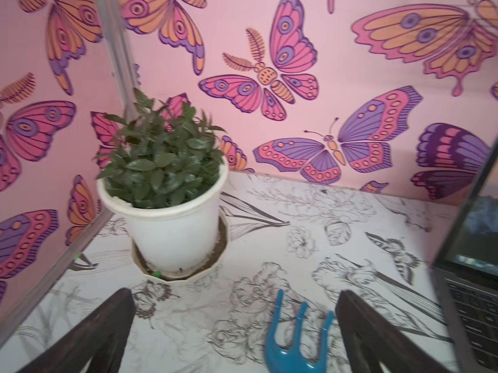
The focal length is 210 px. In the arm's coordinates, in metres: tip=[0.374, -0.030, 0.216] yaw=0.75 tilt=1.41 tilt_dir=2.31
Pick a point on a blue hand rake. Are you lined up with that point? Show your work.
Blue hand rake: at (297, 339)
Going straight down, the gripper lands: below the image
Offset right in the image: about 0.085 m
Offset up in the image: about 0.057 m
Image right, in the arm's axes = (cos(yaw), sin(yaw)) = (cos(0.75), sin(0.75)) = (0.732, 0.682)
Image up, in the arm's axes = (-sin(yaw), cos(yaw)) = (-0.682, 0.732)
Move = offset right * image right + offset up * image up = 0.085 * (0.732, 0.682) + 0.057 * (-0.682, 0.732) = (0.023, 0.100) m
Target = tip + move = (0.374, -0.030) + (0.023, 0.100) = (0.397, 0.070) m
Distance to move = sqrt(0.023^2 + 0.100^2) = 0.103 m
Lined up (within 0.02 m)? 0.103 >= 0.02, so no
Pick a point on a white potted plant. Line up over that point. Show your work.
White potted plant: at (171, 207)
Going straight down, the gripper lands: below the image
Offset right in the image: about -0.069 m
Offset up in the image: about 0.123 m
Image right, in the arm's axes = (cos(yaw), sin(yaw)) = (cos(0.75), sin(0.75)) = (0.732, 0.682)
Image up, in the arm's axes = (-sin(yaw), cos(yaw)) = (-0.682, 0.732)
Move = offset right * image right + offset up * image up = -0.069 * (0.732, 0.682) + 0.123 * (-0.682, 0.732) = (-0.134, 0.043) m
Target = tip + move = (0.374, -0.030) + (-0.134, 0.043) = (0.240, 0.013) m
Distance to move = sqrt((-0.134)^2 + 0.043^2) = 0.141 m
Lined up before the move (within 0.02 m)? 0.141 >= 0.02, so no
